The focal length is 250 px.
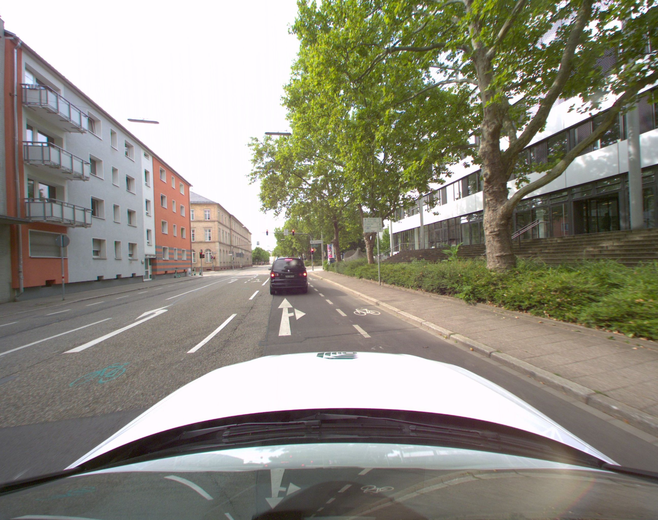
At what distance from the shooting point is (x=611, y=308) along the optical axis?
4.06 m

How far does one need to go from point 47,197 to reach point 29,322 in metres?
10.7

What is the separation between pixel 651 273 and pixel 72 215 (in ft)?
72.0

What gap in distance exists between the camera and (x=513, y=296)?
572 centimetres

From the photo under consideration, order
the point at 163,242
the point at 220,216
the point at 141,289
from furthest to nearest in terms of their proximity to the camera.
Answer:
1. the point at 220,216
2. the point at 163,242
3. the point at 141,289

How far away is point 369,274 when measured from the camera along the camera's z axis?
14.9 m

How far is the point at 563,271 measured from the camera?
233 inches

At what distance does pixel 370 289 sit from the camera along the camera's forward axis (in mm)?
11558

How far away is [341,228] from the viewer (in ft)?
88.6

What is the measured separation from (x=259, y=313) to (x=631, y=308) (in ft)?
25.0

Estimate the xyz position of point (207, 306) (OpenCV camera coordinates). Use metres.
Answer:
(-4.49, 1.68, 8.74)

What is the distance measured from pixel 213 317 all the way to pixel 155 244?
73.7ft

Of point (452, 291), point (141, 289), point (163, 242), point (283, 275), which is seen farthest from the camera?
point (163, 242)

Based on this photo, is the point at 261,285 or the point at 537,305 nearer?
the point at 537,305

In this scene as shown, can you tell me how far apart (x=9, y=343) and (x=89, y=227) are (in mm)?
12591

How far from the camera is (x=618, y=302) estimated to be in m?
4.06

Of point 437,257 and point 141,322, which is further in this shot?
point 437,257

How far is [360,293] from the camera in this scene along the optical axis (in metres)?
10.6

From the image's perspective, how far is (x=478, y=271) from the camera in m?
6.96

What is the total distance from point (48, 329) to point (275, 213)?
75.0 feet

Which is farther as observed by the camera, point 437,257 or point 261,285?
point 437,257

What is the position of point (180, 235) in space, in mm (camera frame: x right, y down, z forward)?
(-18788, -2787, 30135)

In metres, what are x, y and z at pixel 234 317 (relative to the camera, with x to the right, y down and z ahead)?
(-2.75, 1.61, 6.85)
